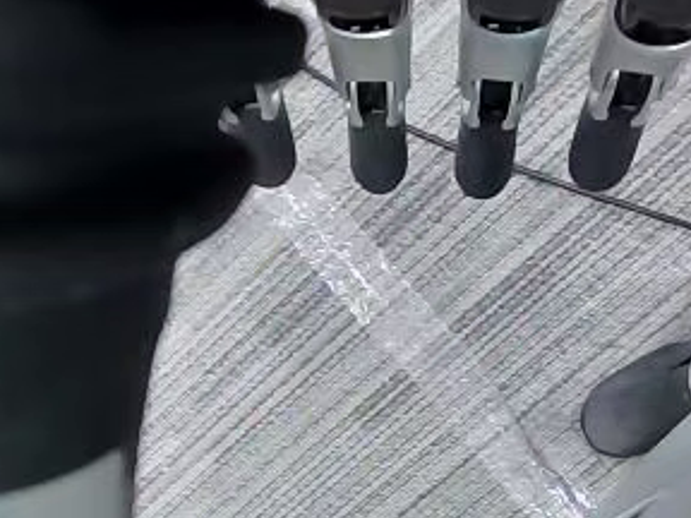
Query: Please report the distance between the lens and the spot at pixel column 651, row 312.
(A) 22.4 inches (B) 14.1 inches (C) 56.5 inches (D) 35.6 inches
Result: (A)
Query: Is the spot at pixel column 495, row 442 further away from the camera than the spot at pixel column 644, row 10?
(A) No (B) Yes
Result: (B)
Query: Find the depth of the spot at pixel column 656, row 212.
(A) 13.5 inches (B) 8.2 inches (C) 4.9 inches (D) 22.4 inches
Result: (D)
